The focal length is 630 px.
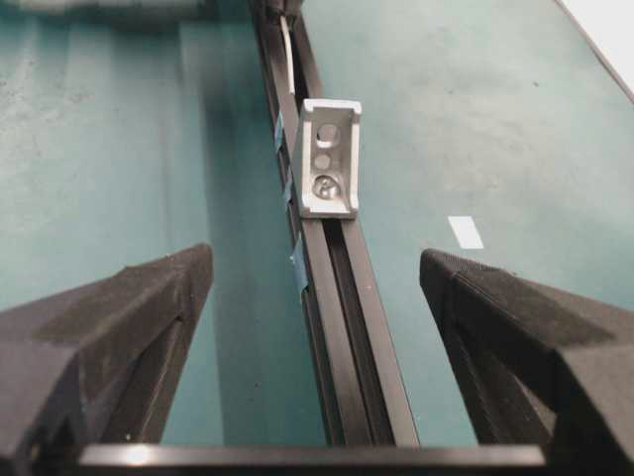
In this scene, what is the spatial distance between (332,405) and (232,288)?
0.234ft

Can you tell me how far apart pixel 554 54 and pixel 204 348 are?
0.280 meters

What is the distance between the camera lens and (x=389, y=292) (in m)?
0.235

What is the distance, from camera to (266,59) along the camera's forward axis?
0.269m

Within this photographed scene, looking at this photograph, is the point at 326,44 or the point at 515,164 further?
the point at 326,44

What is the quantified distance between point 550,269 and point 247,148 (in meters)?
0.136

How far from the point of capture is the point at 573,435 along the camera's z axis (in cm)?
8.8

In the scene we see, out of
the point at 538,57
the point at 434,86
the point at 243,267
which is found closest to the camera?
the point at 243,267

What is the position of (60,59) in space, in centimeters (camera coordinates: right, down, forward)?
(-11.7, -8.3, 29.8)

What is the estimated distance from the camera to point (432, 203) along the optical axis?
0.886 feet

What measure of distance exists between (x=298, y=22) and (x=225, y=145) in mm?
66

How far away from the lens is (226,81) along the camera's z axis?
305mm

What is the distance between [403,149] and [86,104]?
14.4cm

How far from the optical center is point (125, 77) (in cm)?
29.6

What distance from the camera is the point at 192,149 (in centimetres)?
27.0

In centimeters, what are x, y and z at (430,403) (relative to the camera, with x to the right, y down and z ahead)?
(4.1, 5.6, 20.7)

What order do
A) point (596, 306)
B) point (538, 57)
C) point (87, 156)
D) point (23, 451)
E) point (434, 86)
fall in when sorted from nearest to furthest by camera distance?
point (23, 451) → point (596, 306) → point (87, 156) → point (434, 86) → point (538, 57)

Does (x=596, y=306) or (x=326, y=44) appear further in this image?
(x=326, y=44)

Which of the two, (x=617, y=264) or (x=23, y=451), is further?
(x=617, y=264)

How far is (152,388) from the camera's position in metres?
0.135

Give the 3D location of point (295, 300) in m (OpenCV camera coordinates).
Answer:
(-0.004, 0.024, 0.226)

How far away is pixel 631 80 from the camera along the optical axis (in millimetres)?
357

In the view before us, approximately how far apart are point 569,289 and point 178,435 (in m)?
0.159
